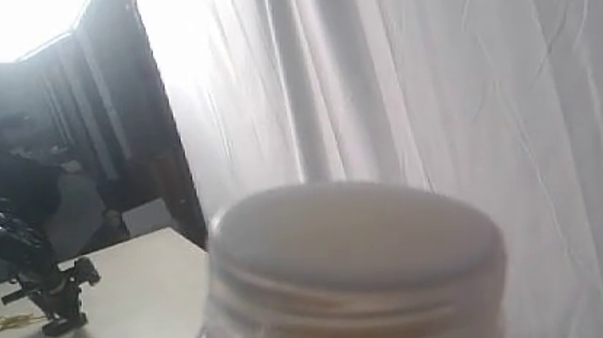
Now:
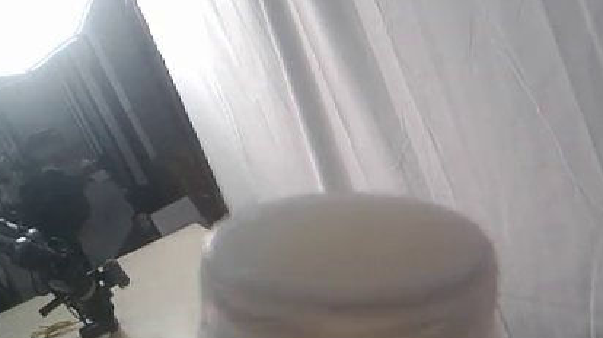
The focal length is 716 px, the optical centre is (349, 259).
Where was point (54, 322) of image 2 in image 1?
[16, 314]
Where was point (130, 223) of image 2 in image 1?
[100, 219]
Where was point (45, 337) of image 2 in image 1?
[3, 327]
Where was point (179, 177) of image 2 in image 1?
[155, 178]
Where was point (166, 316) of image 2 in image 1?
[135, 320]
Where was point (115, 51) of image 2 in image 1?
[104, 50]
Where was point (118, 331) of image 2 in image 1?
[83, 329]
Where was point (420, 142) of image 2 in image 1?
[417, 185]
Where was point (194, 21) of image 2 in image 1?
[197, 34]
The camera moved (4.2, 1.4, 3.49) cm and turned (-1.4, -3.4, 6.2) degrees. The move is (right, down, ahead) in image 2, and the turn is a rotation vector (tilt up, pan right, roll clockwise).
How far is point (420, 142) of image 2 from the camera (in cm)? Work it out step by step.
Match in image 1: (417, 185)
Lens distortion: small
Without the rotation = (417, 185) rotated by (1.4, 3.4, -6.2) degrees = (451, 157)
Disparity in x = 451 - 420 = 31 px
Pixels from centre = 451 - 349 = 102 px
Depth = (focal length * move right - pixels from centre * move ahead) / disparity = (716 * 4.2 - 102 * 3.49) / 31 = (3007.2 - 355.98) / 31 = 2651.22 / 31 = 85.5 cm
